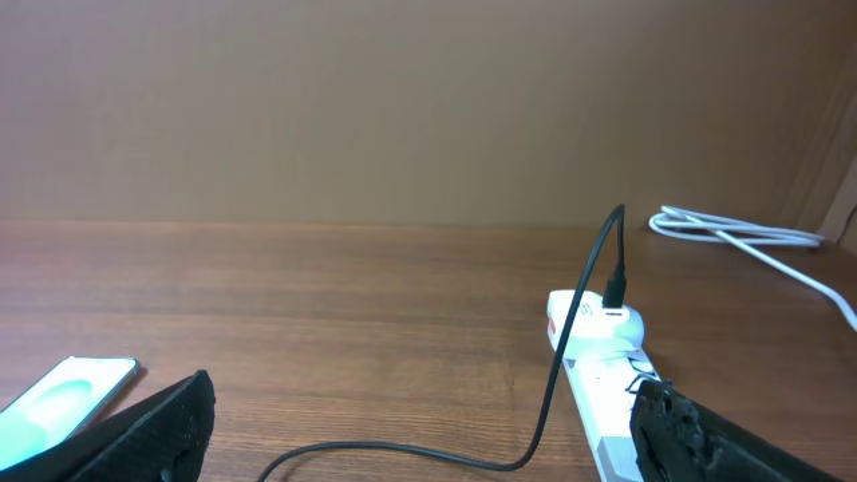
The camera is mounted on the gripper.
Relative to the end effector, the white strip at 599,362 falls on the right.
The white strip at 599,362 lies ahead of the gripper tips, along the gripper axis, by eight inches.
